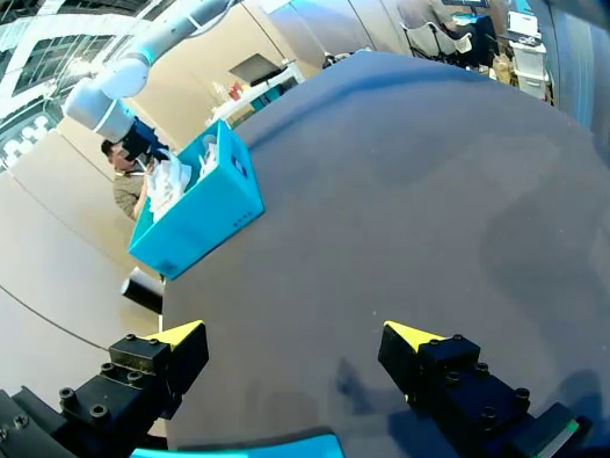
The surface at <140, 256> lies at roughly 45.9 centimetres from the camera.
The surface at <281, 223> lies at roughly 44.8 centimetres from the camera.
The surface at <281, 225> lies at roughly 44.4 centimetres from the camera.
The surface at <386, 93> lies at roughly 54.1 centimetres from the camera.
